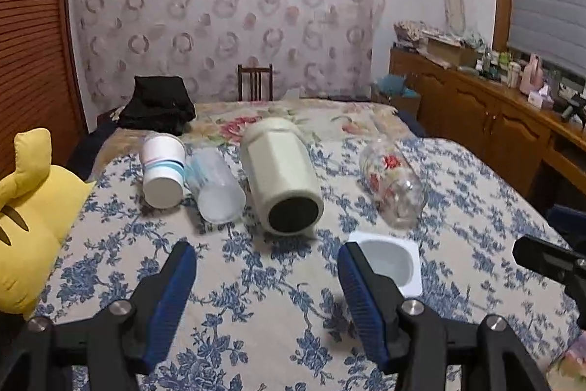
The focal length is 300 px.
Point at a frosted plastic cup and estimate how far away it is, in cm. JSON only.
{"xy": [217, 193], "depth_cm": 32.6}
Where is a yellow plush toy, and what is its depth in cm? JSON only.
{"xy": [22, 257], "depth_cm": 40.0}
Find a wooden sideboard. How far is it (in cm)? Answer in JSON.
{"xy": [489, 118], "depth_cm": 123.5}
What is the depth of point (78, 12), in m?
1.59
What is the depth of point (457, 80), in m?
1.45
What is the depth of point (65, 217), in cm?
54.0
